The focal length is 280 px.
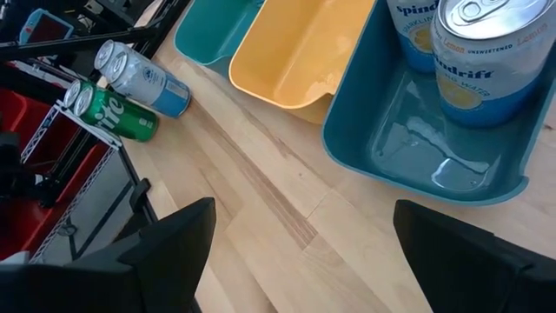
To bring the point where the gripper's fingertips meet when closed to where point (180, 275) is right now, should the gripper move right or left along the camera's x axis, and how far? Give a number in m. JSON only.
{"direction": "left", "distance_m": 0.038}

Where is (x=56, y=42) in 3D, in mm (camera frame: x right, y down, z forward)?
(-423, -222, 529)

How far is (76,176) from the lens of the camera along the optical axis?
5.174ft

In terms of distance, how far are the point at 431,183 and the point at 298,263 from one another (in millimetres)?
157

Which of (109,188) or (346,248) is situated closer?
(346,248)

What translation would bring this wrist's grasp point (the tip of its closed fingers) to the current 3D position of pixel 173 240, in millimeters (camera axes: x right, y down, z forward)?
(-38, 3, -36)

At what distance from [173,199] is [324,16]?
13.97 inches

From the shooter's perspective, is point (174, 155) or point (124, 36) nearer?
point (174, 155)

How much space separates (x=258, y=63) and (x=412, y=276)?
29.1 cm

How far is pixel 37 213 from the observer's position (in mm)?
1688

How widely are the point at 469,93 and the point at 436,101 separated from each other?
0.077 meters

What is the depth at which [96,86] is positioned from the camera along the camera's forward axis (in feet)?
1.501

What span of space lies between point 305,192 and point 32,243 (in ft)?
6.828

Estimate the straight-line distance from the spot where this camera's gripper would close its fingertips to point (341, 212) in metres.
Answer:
0.198

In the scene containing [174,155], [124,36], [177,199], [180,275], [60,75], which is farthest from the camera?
[60,75]

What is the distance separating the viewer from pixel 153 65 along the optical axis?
444 millimetres

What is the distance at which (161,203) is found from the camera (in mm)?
463

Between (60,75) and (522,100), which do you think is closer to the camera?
(522,100)

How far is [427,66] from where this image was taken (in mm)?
270

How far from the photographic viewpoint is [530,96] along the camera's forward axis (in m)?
0.210

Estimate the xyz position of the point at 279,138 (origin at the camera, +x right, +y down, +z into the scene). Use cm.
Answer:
(0.1, -2.6, 36.9)

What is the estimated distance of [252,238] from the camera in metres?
0.347

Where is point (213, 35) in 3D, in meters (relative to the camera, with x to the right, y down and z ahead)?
(-0.111, -0.210, 0.475)

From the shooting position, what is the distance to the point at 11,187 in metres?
0.606

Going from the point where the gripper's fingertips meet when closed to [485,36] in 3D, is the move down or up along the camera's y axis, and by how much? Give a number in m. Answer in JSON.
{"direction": "up", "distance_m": 0.087}

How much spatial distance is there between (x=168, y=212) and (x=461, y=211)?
0.395 m

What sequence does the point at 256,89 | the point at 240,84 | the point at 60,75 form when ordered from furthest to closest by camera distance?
1. the point at 60,75
2. the point at 256,89
3. the point at 240,84
